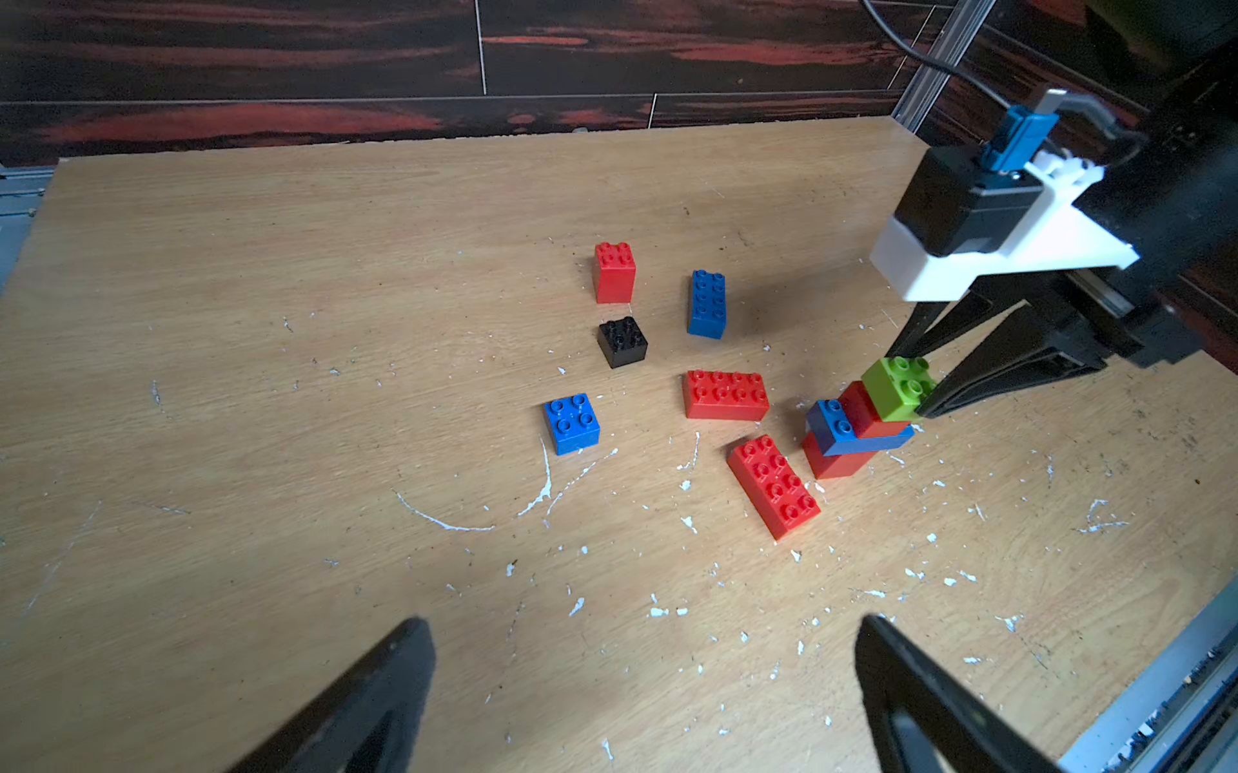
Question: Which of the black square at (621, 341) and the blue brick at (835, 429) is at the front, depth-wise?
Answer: The blue brick

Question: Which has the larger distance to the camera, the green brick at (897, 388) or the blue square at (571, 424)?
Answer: The blue square

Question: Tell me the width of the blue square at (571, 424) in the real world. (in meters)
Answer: ~0.033 m

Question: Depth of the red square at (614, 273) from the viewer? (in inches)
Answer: ~14.8 in

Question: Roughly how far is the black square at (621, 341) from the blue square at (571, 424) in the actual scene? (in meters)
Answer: ~0.084 m

